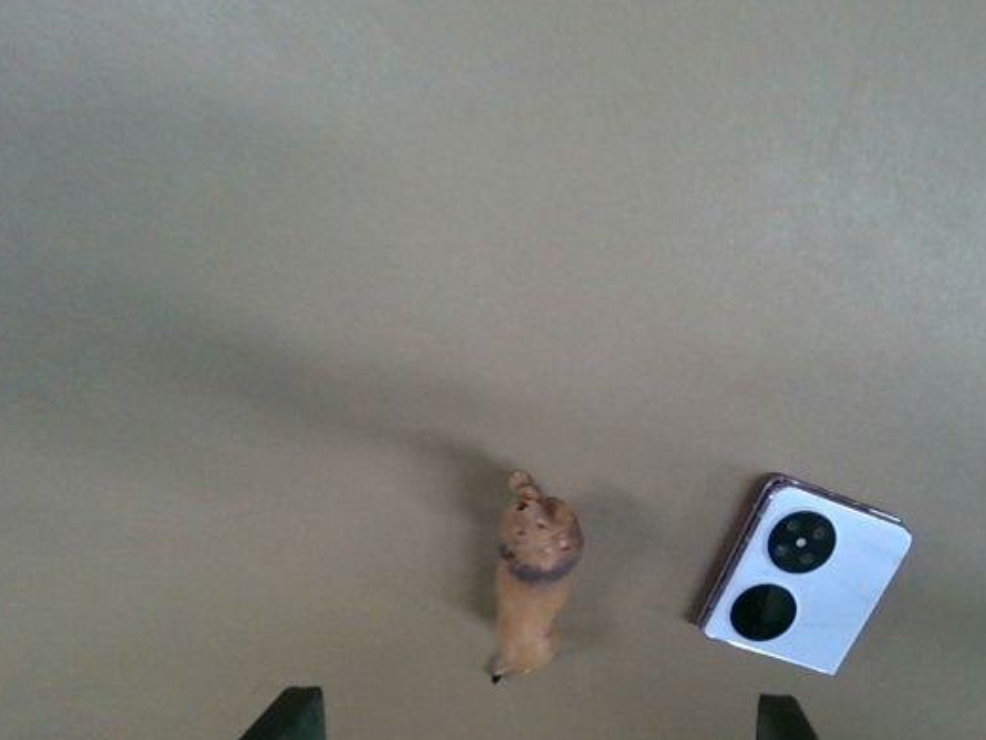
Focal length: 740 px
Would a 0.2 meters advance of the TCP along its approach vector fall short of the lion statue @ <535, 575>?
no
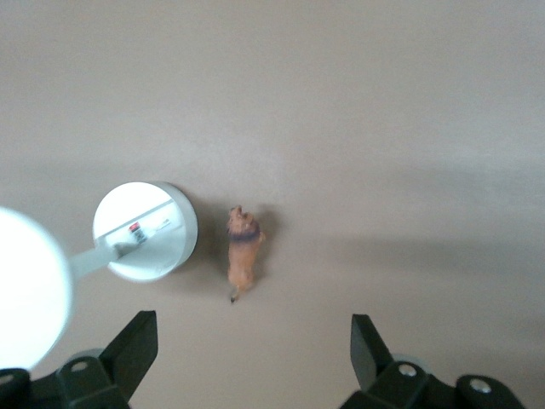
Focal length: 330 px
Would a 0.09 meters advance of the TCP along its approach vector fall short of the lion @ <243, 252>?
yes
